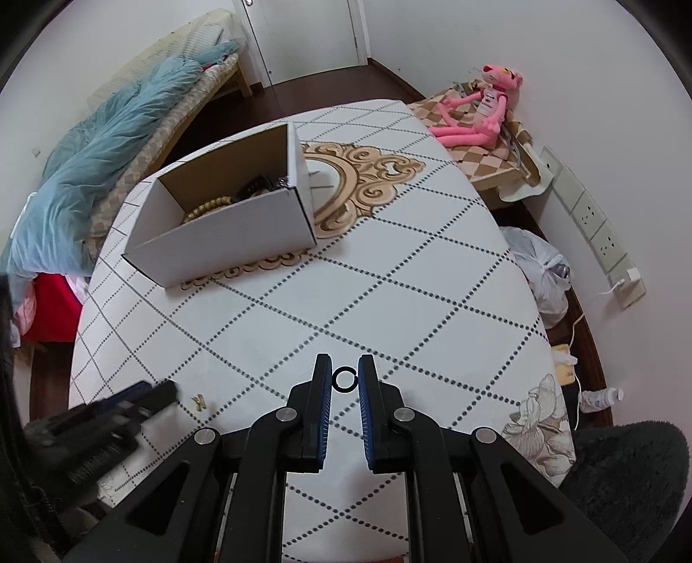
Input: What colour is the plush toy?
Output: Pink
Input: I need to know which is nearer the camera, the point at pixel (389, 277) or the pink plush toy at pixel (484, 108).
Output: the point at pixel (389, 277)
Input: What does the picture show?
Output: A black robotic gripper reaches over a patterned table with an open box on it, in a room with a bed and a plush toy on a chair.
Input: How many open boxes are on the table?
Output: One
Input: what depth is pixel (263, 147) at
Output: 247 mm
